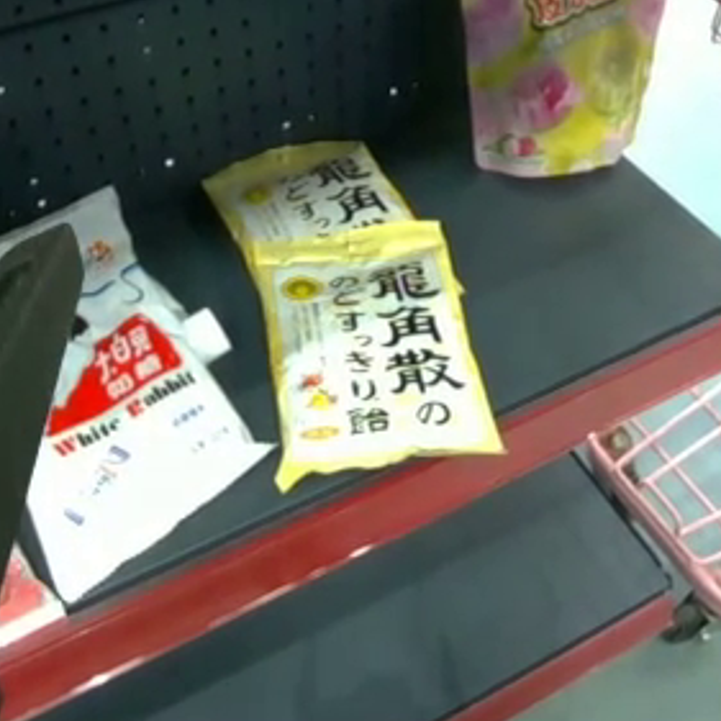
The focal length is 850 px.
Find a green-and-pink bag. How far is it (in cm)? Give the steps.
Location: (560, 26)
Edge pixels: (465, 42), (656, 25)
Span in the image = sqrt((656 - 465)**2 + (42 - 25)**2) = 192 px
True span ~ 14.9 cm
Depth = focal length * true span / span in the image = 850 * 14.9 / 192 = 66.0 cm
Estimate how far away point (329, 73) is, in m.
0.648
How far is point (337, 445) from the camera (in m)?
0.480
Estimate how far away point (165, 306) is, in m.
0.523
